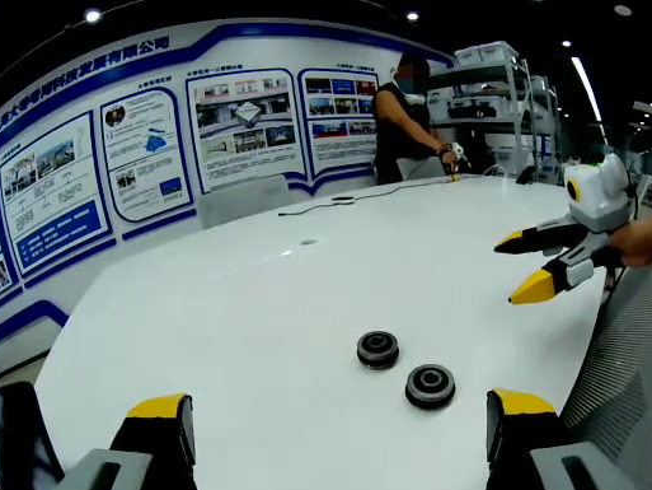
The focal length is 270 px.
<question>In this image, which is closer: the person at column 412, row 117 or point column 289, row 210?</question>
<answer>point column 289, row 210</answer>
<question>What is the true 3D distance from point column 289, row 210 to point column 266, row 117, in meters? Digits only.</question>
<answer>1.46</answer>
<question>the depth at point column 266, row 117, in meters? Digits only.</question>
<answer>2.14</answer>
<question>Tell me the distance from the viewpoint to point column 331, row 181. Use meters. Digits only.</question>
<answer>2.64</answer>
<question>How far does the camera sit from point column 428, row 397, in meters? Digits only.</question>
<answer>0.18</answer>
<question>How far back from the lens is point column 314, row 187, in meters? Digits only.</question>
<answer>2.58</answer>
